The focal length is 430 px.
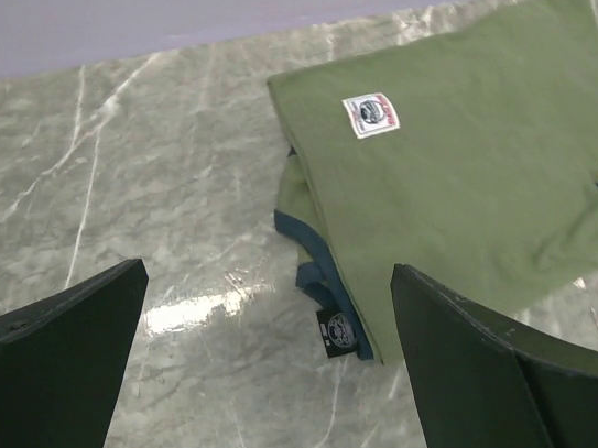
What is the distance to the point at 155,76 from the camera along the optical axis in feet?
1.25

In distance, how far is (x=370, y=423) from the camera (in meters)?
0.34

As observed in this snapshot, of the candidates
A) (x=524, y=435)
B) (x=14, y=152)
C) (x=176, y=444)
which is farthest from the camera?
(x=14, y=152)

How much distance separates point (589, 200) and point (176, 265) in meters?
0.35

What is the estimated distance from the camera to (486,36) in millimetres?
404

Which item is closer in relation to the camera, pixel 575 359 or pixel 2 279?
pixel 575 359

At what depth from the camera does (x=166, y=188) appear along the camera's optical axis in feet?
1.19

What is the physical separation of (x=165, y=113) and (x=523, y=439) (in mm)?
367

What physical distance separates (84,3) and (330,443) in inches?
15.35

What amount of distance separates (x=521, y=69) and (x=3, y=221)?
46.9 centimetres

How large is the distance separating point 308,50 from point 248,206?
0.16m

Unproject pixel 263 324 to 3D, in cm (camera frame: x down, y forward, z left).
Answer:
(8.1, 35.0, 2.9)

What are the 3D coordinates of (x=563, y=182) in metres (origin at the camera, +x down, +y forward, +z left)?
(-0.036, 0.378, -0.229)

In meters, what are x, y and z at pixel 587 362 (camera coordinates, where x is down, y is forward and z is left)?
(0.022, 0.070, -0.046)

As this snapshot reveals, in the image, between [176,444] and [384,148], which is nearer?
[176,444]

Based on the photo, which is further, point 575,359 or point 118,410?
point 118,410

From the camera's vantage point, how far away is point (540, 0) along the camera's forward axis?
41.4cm

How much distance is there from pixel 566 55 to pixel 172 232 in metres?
0.39

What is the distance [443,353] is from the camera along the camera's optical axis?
0.334 ft

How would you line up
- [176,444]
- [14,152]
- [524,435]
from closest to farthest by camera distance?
[524,435]
[176,444]
[14,152]

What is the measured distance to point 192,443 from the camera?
1.078 ft

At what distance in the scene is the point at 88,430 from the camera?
4.19 inches

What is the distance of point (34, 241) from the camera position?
34.4 centimetres
